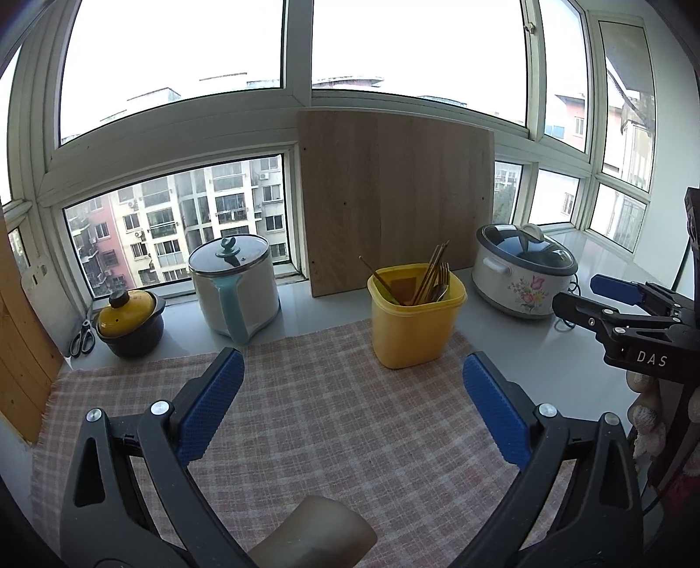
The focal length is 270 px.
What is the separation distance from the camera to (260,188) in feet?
1.970

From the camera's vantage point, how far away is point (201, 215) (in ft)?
1.881

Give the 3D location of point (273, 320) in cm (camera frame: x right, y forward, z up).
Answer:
(-16.3, 54.6, -9.2)

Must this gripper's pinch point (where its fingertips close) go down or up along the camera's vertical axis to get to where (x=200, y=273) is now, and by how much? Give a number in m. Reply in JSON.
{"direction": "up", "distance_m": 0.040}

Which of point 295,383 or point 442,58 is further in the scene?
point 442,58

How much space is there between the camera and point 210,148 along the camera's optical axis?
1.480 ft

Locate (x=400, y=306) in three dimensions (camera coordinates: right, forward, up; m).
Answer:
(0.066, 0.354, -0.041)

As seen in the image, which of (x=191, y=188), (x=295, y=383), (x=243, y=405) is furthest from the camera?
(x=191, y=188)

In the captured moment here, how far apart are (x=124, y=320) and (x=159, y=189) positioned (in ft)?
1.037

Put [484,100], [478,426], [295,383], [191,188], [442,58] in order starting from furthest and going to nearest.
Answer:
[484,100] > [442,58] > [191,188] > [295,383] > [478,426]

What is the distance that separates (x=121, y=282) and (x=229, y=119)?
52.8 centimetres

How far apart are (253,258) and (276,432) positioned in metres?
0.290

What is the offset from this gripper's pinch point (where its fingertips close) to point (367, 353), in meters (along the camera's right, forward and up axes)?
(0.029, 0.337, -0.103)

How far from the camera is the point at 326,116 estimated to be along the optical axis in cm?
48.3

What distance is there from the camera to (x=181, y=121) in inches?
15.66

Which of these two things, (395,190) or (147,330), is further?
(395,190)

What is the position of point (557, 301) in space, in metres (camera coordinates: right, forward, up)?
(0.145, 0.148, -0.018)

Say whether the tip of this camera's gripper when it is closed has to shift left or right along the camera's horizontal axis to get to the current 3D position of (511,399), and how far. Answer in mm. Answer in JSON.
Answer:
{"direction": "right", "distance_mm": 55}

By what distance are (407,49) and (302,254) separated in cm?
64.4

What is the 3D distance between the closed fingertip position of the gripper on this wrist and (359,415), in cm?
28.3

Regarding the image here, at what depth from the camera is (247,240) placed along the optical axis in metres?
0.526

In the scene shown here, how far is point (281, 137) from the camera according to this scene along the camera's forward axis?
493 mm

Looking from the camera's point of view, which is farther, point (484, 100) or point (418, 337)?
point (484, 100)

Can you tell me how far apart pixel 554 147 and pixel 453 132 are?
0.673 m

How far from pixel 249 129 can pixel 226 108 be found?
0.070 m

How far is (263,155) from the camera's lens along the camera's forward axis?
552mm

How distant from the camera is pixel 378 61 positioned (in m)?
0.534
